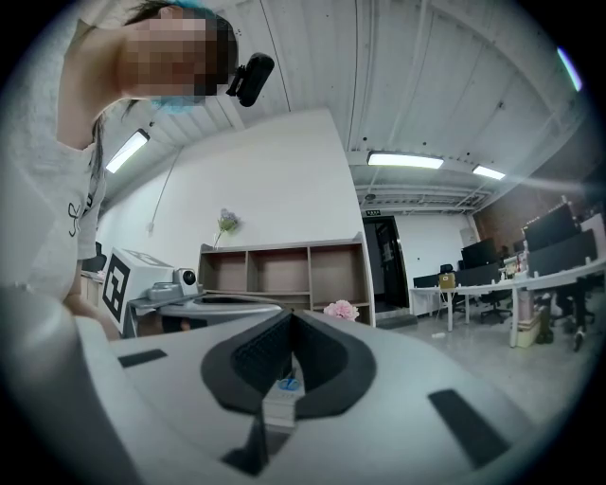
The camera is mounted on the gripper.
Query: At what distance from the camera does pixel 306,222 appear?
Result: 85.7 cm
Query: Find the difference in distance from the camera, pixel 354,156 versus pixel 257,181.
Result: 86.4 cm
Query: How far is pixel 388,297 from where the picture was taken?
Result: 331.8 cm
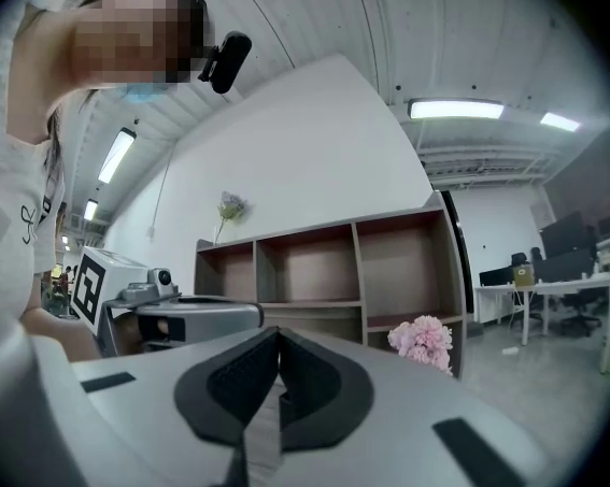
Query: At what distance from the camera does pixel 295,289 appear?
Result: 57.5 cm
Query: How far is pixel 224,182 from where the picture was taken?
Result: 88.5 cm
